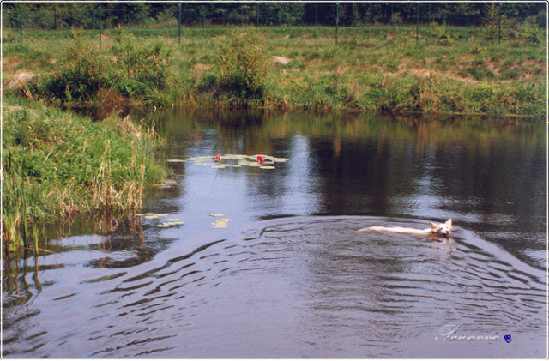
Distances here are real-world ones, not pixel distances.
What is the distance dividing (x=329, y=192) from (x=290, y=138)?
7.07 metres

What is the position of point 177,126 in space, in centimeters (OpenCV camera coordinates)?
(-317, -178, 1994)

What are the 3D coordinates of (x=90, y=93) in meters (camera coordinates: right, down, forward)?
(-7.98, -3.76, 26.33)

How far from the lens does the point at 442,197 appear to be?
423 inches

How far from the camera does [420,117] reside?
80.5 feet

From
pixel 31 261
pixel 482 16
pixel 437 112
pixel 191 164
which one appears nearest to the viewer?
pixel 31 261

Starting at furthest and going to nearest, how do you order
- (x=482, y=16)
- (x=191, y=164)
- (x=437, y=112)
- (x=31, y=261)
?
(x=482, y=16)
(x=437, y=112)
(x=191, y=164)
(x=31, y=261)

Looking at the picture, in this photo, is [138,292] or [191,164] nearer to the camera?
[138,292]

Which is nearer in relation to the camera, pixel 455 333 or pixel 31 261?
pixel 455 333

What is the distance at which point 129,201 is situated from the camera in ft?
30.8

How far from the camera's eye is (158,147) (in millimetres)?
15281

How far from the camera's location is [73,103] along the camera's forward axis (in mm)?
25625

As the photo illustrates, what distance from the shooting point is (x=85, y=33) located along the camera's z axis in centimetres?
3716

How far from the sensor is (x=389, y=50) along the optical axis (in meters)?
33.9

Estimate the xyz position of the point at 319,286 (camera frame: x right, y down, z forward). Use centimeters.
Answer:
(48, 114, 650)

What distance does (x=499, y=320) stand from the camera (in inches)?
230

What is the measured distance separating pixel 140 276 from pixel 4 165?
2652 millimetres

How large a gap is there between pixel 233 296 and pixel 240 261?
102 cm

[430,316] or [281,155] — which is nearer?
[430,316]

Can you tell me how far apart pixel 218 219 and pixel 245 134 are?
9.50m

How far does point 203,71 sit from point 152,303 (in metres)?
24.7

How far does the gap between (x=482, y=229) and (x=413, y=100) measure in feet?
59.2

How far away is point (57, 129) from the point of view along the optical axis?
1030cm
